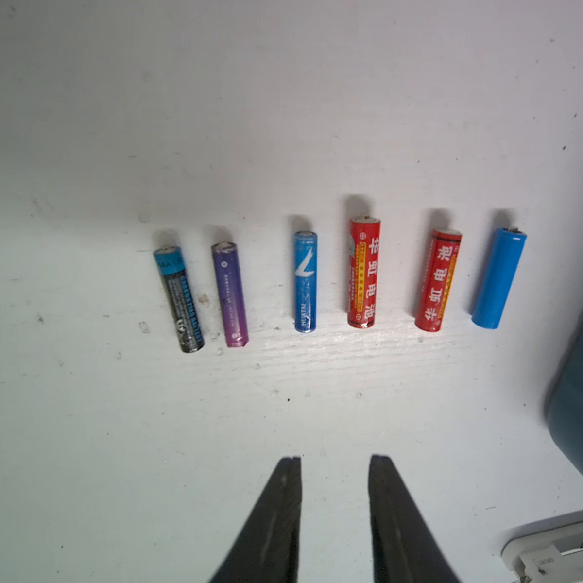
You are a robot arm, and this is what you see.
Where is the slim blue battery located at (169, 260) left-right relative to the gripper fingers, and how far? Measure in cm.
6.5 cm to the left.
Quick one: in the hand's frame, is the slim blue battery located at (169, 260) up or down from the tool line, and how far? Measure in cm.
4.0 cm up.
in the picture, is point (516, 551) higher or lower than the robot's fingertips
Lower.
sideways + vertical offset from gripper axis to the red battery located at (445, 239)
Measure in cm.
4.8 cm to the right / 3.9 cm up.
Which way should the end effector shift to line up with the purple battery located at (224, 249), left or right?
Left.
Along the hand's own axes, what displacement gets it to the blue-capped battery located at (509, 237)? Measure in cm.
8.2 cm to the right / 3.7 cm up / 8.8 cm forward.
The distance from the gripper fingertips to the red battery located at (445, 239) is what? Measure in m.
0.100 m.
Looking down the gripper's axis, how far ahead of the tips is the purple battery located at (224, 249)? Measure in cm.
5.9 cm.
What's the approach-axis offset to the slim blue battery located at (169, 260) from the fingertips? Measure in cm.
5.4 cm.
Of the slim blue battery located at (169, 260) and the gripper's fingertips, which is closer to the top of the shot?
The slim blue battery located at (169, 260).
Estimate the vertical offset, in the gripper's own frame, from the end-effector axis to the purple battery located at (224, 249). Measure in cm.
4.2 cm up.
